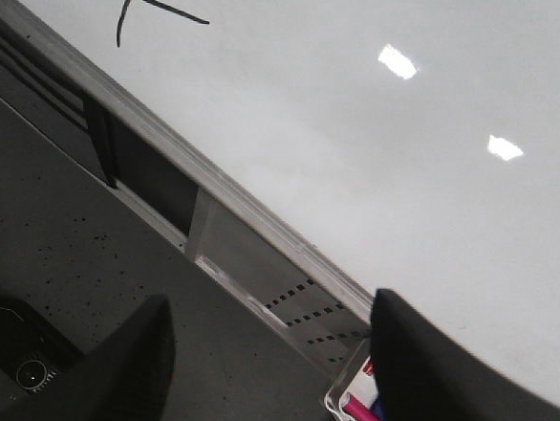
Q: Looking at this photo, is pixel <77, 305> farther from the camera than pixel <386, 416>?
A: yes
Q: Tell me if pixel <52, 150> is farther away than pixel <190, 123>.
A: yes
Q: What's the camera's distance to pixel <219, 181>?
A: 32.1 cm
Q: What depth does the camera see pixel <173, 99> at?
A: 31.1 cm
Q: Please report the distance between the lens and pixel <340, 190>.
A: 29.6 cm
